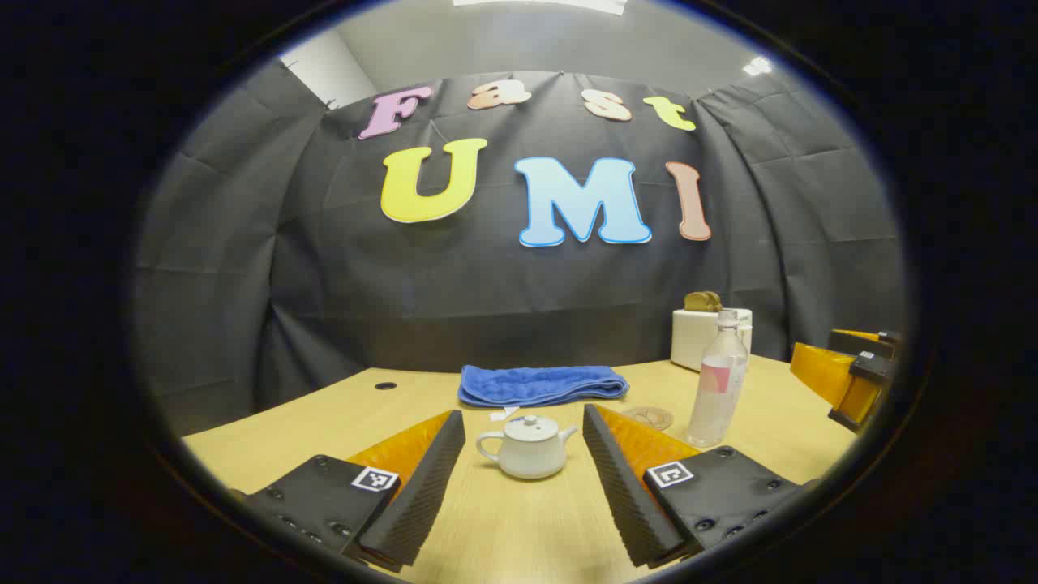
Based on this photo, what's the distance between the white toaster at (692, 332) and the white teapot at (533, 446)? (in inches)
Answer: 20.8 inches
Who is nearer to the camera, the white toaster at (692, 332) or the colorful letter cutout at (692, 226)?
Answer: The white toaster
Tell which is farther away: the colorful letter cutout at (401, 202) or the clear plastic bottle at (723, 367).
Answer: The colorful letter cutout
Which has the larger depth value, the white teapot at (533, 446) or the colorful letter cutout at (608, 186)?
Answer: The colorful letter cutout
